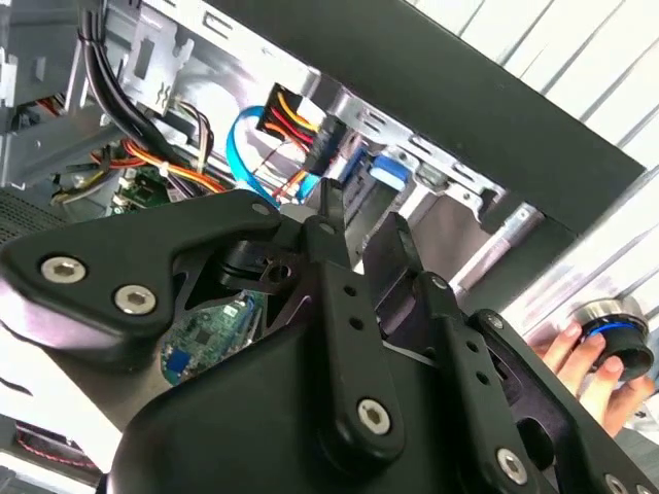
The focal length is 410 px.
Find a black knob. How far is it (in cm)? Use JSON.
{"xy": [613, 333], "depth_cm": 37.1}
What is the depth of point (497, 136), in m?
0.16
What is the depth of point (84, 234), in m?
0.07
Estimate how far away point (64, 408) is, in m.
0.07
